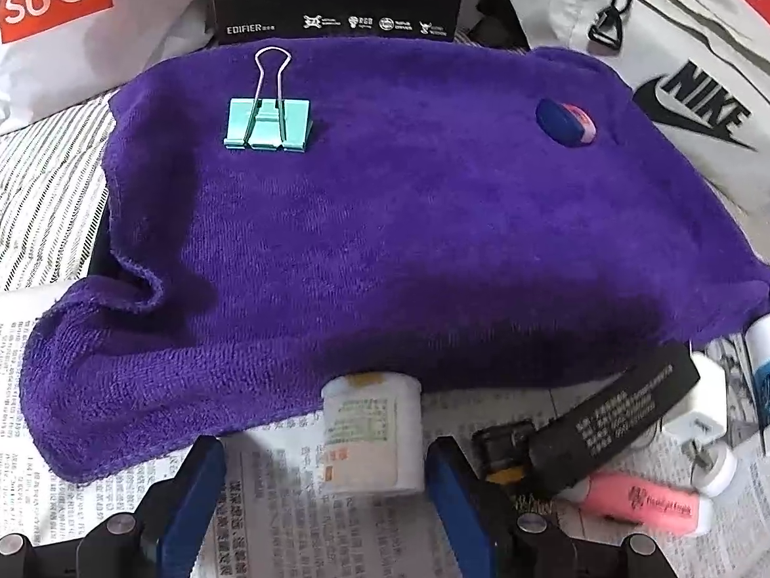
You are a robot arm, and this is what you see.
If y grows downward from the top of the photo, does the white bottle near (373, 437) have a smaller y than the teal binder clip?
No.

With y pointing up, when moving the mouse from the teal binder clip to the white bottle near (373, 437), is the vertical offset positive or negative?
Negative.

